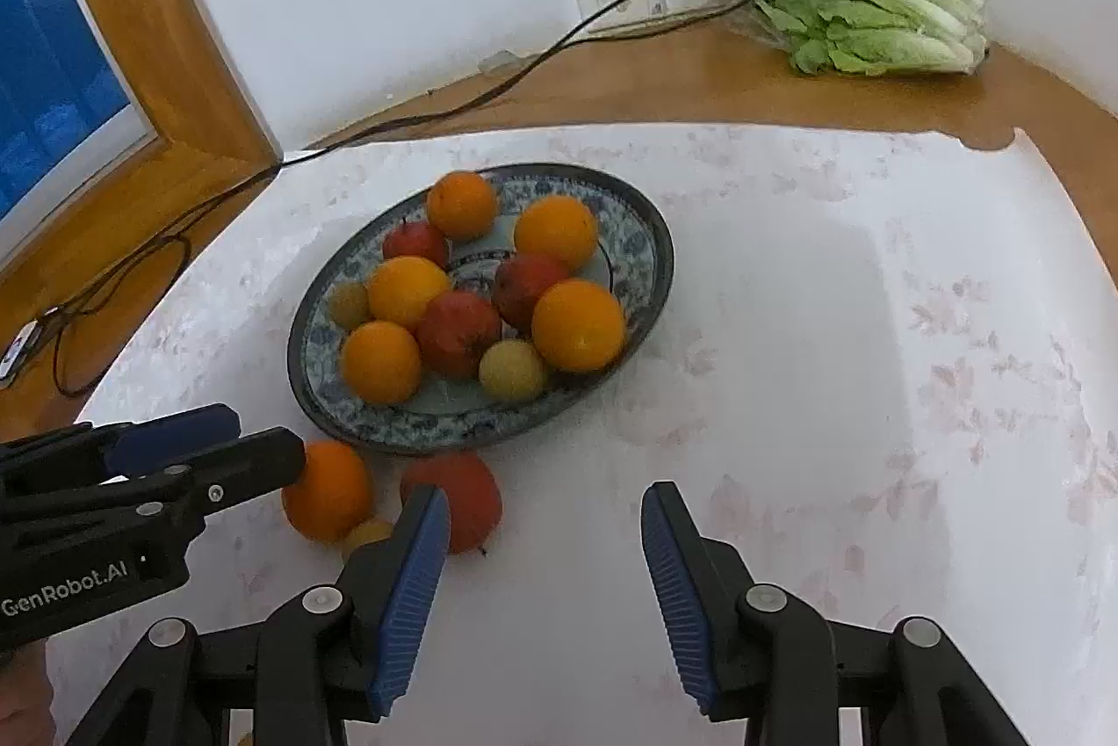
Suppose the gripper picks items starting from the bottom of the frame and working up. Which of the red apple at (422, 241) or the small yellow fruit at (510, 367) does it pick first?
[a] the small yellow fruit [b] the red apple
[a] the small yellow fruit
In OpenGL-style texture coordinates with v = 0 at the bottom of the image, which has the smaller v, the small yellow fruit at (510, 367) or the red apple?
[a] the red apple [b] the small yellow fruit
[b] the small yellow fruit
